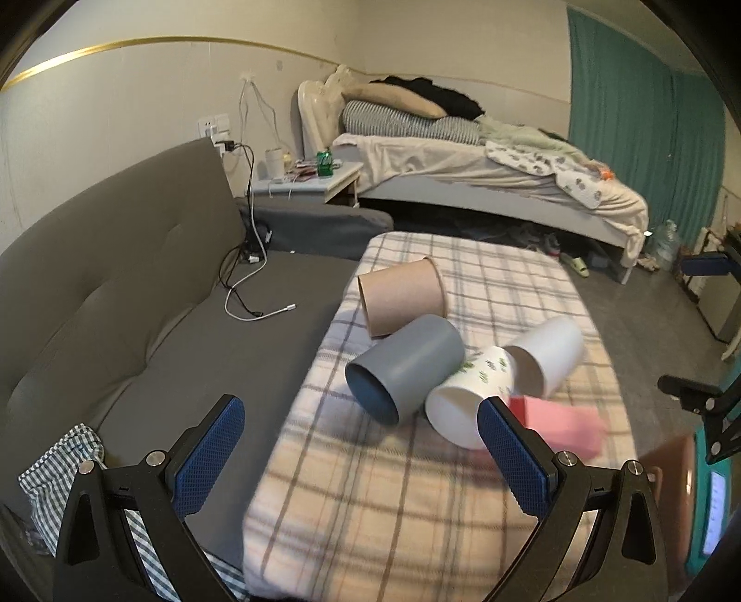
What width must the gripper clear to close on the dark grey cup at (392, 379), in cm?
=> My estimate is 6.1 cm.
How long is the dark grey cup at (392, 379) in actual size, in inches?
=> Looks like 4.6 in.
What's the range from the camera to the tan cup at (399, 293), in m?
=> Maybe 0.299 m.
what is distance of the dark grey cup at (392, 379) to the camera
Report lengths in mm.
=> I'd say 219 mm.
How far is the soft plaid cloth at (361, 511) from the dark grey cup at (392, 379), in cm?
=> Close to 11.4 cm.
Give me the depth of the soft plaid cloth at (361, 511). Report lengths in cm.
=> 19.3 cm, roughly.
